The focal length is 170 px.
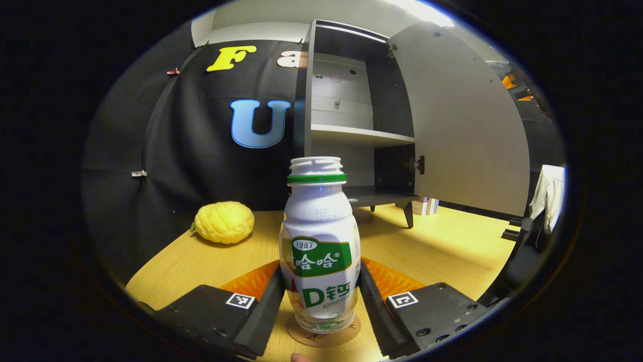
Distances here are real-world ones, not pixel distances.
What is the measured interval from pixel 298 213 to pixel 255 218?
0.66 m

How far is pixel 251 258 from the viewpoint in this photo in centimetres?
33.9

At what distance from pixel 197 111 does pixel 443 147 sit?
1093 mm

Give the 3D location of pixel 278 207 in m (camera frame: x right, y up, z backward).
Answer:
(-0.231, -0.162, -0.836)

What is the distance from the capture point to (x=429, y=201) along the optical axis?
59.0 centimetres

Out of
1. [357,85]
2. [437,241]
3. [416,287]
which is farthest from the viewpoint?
[357,85]

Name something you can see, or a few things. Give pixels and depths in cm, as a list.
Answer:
- white green-labelled plastic bottle [319,242]: 8.6 cm

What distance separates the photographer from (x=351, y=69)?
2.255 ft

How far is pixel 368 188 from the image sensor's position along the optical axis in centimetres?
60.8

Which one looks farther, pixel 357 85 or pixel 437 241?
pixel 357 85

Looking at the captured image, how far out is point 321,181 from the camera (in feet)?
0.30

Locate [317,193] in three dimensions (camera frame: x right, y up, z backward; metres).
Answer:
(-0.002, -0.009, -0.094)

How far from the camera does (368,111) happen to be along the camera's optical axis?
709 millimetres

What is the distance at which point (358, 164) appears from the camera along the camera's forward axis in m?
0.69

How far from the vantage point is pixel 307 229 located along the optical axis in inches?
3.46

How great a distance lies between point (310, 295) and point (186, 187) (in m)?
0.91

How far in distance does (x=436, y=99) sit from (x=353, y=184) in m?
0.51

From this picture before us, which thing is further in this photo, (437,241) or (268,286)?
(437,241)
